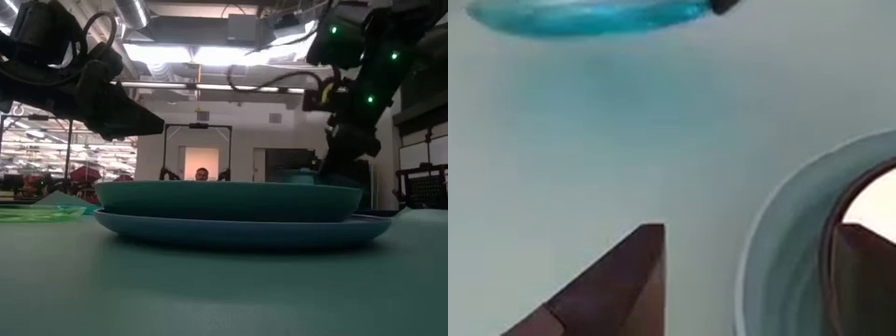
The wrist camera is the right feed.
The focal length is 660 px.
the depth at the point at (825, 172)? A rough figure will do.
289 mm.
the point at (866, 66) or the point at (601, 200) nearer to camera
The point at (601, 200).
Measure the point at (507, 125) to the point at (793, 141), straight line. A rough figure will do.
163 mm.
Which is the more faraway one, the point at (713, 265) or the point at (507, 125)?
The point at (507, 125).
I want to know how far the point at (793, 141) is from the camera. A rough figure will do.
370 mm.
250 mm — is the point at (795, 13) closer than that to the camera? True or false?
False.
